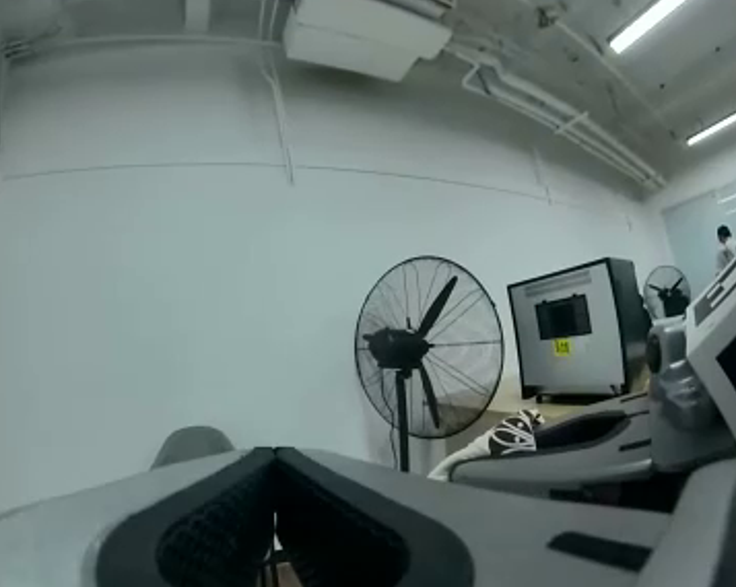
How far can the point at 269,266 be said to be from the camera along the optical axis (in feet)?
5.238

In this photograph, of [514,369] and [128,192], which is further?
[514,369]

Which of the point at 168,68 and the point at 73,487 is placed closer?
the point at 73,487

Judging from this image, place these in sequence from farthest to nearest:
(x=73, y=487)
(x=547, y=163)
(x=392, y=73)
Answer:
(x=547, y=163), (x=392, y=73), (x=73, y=487)

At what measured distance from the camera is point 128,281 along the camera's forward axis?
1.209m

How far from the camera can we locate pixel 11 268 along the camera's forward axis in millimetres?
885

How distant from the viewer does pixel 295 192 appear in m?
1.785

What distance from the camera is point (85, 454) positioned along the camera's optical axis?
0.930 m

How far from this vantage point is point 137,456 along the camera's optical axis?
1.058 meters

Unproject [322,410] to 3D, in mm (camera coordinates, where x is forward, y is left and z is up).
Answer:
(1567, 217, -618)

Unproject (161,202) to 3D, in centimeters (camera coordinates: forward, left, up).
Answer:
(137.2, 107.0, 50.5)

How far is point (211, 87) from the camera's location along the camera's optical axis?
5.504 feet

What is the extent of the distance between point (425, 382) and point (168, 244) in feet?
4.637

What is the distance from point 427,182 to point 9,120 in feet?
9.701

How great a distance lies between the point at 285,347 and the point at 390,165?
1.499 meters

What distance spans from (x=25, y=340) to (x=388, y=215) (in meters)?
2.230

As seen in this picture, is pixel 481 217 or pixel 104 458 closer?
pixel 104 458

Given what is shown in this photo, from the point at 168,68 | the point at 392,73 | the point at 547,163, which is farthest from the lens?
the point at 547,163

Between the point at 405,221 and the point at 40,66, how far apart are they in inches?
111.75

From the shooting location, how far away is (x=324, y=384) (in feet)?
5.268

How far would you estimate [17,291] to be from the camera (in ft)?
2.920

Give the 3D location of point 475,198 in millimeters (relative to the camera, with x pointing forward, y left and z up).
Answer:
(2597, -905, 771)

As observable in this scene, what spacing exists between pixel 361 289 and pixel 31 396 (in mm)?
1851
